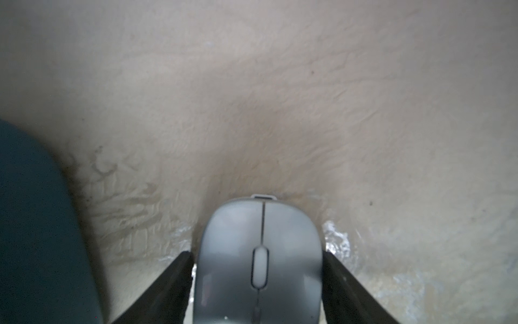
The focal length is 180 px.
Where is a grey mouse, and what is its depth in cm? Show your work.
Pixel: (259, 269)
Edges: (197, 259), (322, 259)
Size in pixels = 322 − 197 = 125 px
True size ≈ 5.4 cm
Distance = focal length × true size / size in pixels = 180 × 5.4 / 125 = 7.8 cm
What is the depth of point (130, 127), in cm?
9.2
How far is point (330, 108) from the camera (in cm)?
8.7
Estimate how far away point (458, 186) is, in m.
0.090
